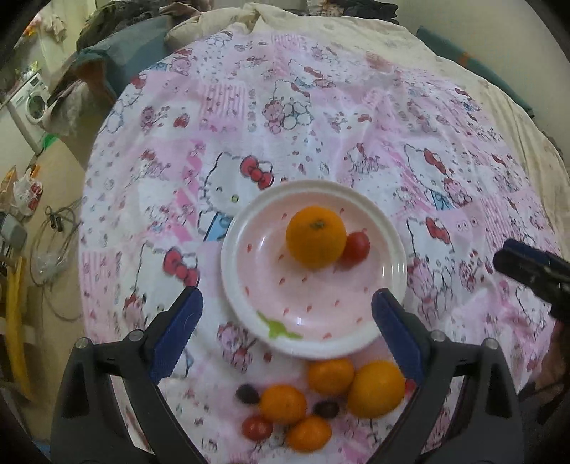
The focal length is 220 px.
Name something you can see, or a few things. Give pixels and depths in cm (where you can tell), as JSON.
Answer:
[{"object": "smaller orange", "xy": [330, 376], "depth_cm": 16.3}, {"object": "white plate", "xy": [246, 221], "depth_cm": 23.6}, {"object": "red tomato", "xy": [257, 427]}, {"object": "pink cartoon-cat sheet", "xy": [321, 118], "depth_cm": 33.3}, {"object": "big orange", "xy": [376, 389], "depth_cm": 14.0}]

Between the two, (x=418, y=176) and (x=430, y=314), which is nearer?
(x=430, y=314)

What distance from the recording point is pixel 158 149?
264 mm

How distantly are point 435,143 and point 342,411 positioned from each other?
0.47m

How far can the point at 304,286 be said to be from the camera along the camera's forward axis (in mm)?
230

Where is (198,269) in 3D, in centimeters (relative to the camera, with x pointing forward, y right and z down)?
(21.0, -9.0, 4.1)

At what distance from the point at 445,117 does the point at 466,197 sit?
0.26m

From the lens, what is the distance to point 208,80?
0.34 metres

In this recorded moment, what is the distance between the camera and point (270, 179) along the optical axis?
0.28 metres

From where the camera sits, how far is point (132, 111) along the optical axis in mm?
251

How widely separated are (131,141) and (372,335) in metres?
0.41

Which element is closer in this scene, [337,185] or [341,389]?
[341,389]

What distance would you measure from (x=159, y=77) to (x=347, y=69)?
0.46 meters

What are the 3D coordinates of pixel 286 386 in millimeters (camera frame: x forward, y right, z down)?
(164, 0, 144)

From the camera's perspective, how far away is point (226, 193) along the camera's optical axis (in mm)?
262

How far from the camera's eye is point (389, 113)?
0.37 meters

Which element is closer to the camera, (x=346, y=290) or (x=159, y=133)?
(x=346, y=290)

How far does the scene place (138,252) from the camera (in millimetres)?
198
